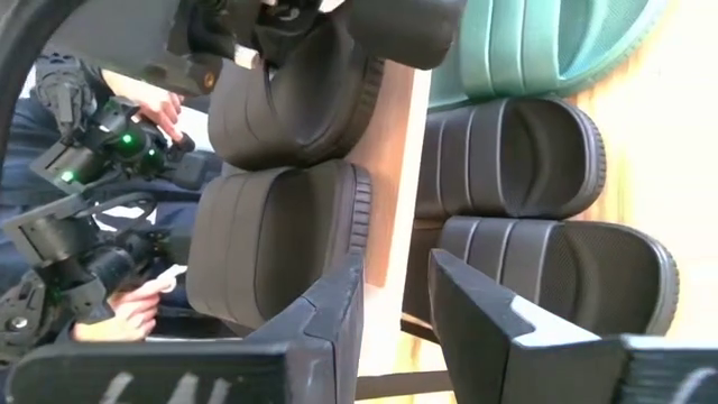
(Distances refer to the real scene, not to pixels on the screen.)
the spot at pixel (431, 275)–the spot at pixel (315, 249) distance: 106 millimetres
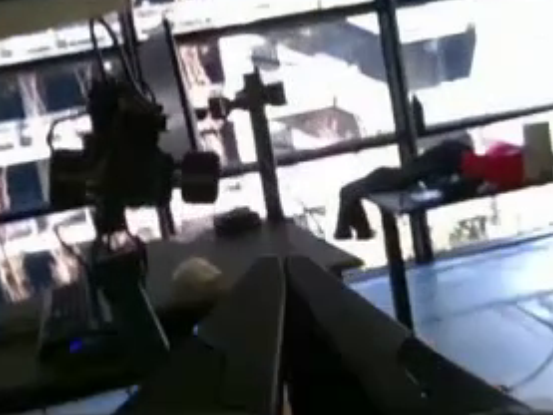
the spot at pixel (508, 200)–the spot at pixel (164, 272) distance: 3119 millimetres
